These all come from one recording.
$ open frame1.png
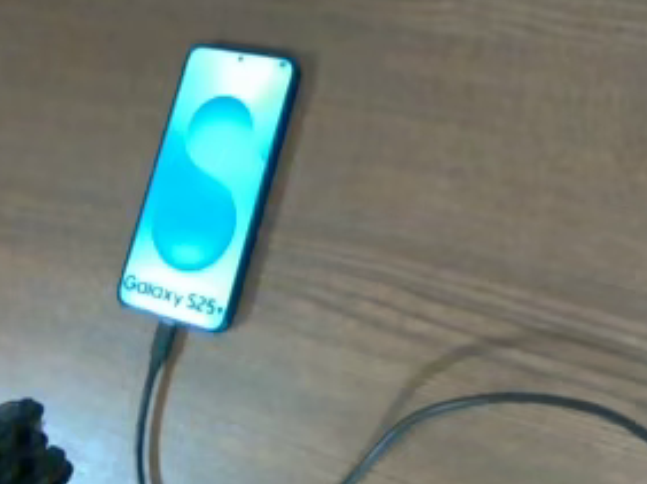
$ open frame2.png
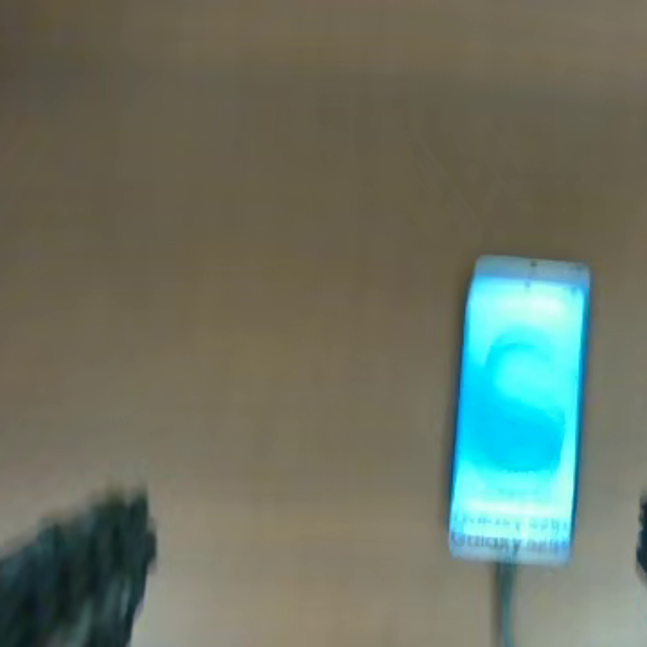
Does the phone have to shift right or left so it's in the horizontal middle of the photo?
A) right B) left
B) left
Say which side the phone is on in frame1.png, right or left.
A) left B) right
A) left
